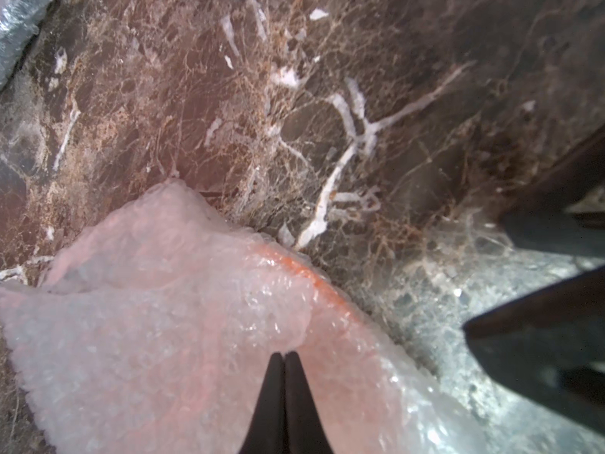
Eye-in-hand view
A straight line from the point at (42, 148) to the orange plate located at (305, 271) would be 20.8 cm long.
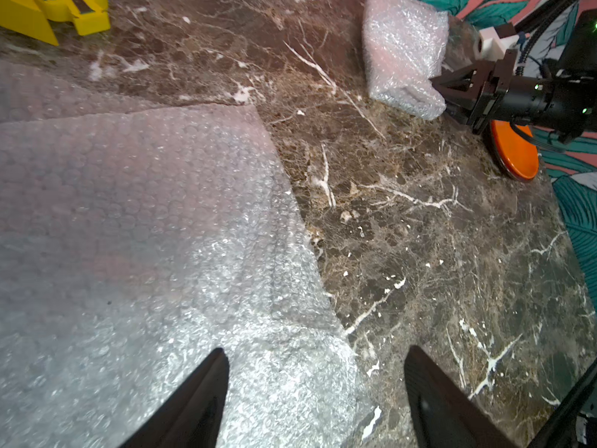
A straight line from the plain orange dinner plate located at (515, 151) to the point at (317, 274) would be 47.6 cm long.
